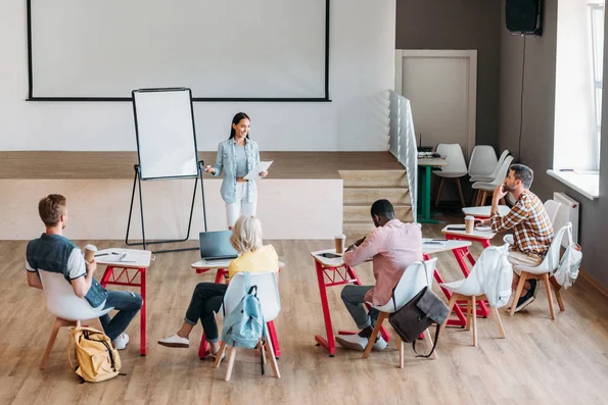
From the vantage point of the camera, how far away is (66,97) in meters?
11.9

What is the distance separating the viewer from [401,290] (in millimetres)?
5941

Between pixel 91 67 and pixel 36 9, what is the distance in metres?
0.99

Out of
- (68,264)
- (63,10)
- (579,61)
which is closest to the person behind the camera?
(68,264)

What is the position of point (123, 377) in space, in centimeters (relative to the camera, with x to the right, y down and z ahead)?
(-115, 112, 593)

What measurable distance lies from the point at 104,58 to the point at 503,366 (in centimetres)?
744

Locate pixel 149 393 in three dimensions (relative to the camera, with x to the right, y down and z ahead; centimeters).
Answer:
(-95, 117, 569)

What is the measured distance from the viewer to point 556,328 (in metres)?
6.90

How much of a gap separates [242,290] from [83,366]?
3.69 feet

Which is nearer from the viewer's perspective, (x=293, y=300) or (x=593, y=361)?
(x=593, y=361)

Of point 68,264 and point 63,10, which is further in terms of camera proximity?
point 63,10

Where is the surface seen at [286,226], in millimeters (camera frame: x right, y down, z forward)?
(-188, 265, 10047)

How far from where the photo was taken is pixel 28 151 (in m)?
11.9

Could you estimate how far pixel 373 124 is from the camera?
12.2m

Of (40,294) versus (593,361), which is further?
(40,294)

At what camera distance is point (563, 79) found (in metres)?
9.56

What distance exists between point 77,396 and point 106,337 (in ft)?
1.48

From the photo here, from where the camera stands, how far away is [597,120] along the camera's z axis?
958 centimetres

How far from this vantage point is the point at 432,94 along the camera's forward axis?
40.8ft

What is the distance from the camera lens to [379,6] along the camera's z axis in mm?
11814

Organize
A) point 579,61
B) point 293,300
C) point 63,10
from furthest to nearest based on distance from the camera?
point 63,10 > point 579,61 > point 293,300

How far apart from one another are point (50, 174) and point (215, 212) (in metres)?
1.86

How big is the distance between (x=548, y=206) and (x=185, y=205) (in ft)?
12.9
